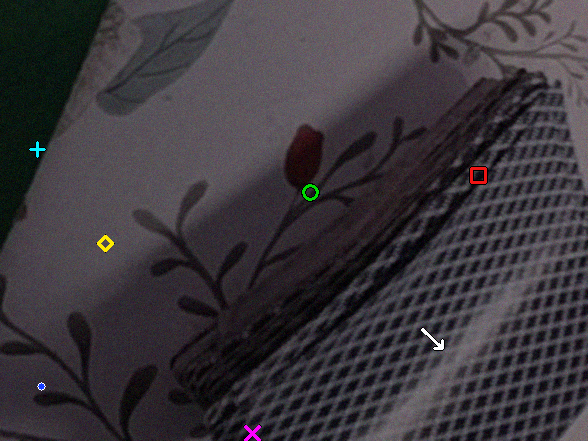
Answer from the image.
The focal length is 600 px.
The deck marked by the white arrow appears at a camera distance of 102 mm.
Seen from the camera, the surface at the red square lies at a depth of 100 mm.
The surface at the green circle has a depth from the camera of 111 mm.
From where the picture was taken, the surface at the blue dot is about 94 mm away.
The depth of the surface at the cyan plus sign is 83 mm.
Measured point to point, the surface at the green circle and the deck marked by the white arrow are 37 mm apart.
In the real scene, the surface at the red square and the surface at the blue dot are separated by 83 mm, point to point.
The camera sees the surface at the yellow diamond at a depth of 94 mm.
